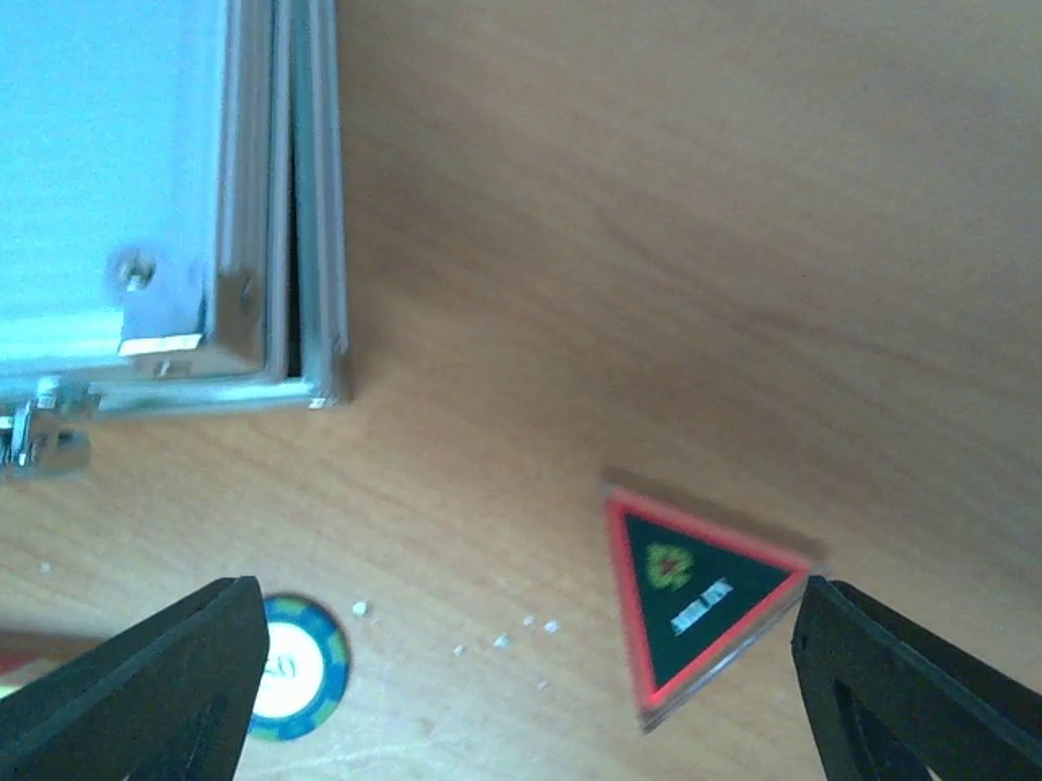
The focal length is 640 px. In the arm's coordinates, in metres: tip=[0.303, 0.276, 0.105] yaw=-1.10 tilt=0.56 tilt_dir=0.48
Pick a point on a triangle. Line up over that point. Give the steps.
Triangle: pixel (704, 584)
Going straight down, the gripper lands at: (533, 540)
Gap right in the picture ≈ 0.049 m
Gap up in the picture ≈ -0.012 m
Picture right, in the arm's axes = (cos(yaw), sin(yaw)) = (cos(-1.10), sin(-1.10)) = (0.454, -0.891)
Picture up, in the arm's axes = (-sin(yaw), cos(yaw)) = (0.891, 0.454)
Move = gap right * picture right + gap up * picture up = 0.049 * (0.454, -0.891) + (-0.012) * (0.891, 0.454) = (0.012, -0.049) m
Goal = tip + move = (0.303, 0.276) + (0.012, -0.049) = (0.315, 0.227) m
Distance to move = sqrt(0.012^2 + (-0.049)^2) = 0.050 m
Lined up before the move (within 0.02 m)? 0.050 >= 0.02, so no
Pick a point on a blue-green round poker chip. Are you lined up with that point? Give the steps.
Blue-green round poker chip: pixel (310, 663)
Going straight down, the gripper lands at: (533, 540)
Gap right in the picture ≈ -0.064 m
Gap up in the picture ≈ -0.036 m
Picture right, in the arm's axes = (cos(yaw), sin(yaw)) = (cos(-1.10), sin(-1.10)) = (0.454, -0.891)
Picture up, in the arm's axes = (-sin(yaw), cos(yaw)) = (0.891, 0.454)
Move = gap right * picture right + gap up * picture up = -0.064 * (0.454, -0.891) + (-0.036) * (0.891, 0.454) = (-0.061, 0.041) m
Goal = tip + move = (0.303, 0.276) + (-0.061, 0.041) = (0.242, 0.317) m
Distance to move = sqrt((-0.061)^2 + 0.041^2) = 0.073 m
Lined up (within 0.02 m)? 0.073 >= 0.02, so no
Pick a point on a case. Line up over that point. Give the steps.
Case: pixel (175, 261)
Going straight down, the gripper lands at: (533, 540)
Gap right in the picture ≈ -0.060 m
Gap up in the picture ≈ 0.056 m
Picture right, in the arm's axes = (cos(yaw), sin(yaw)) = (cos(-1.10), sin(-1.10)) = (0.454, -0.891)
Picture up, in the arm's axes = (-sin(yaw), cos(yaw)) = (0.891, 0.454)
Move = gap right * picture right + gap up * picture up = -0.060 * (0.454, -0.891) + 0.056 * (0.891, 0.454) = (0.023, 0.079) m
Goal = tip + move = (0.303, 0.276) + (0.023, 0.079) = (0.326, 0.355) m
Distance to move = sqrt(0.023^2 + 0.079^2) = 0.082 m
Lined up before the move (within 0.02 m)? 0.082 >= 0.02, so no
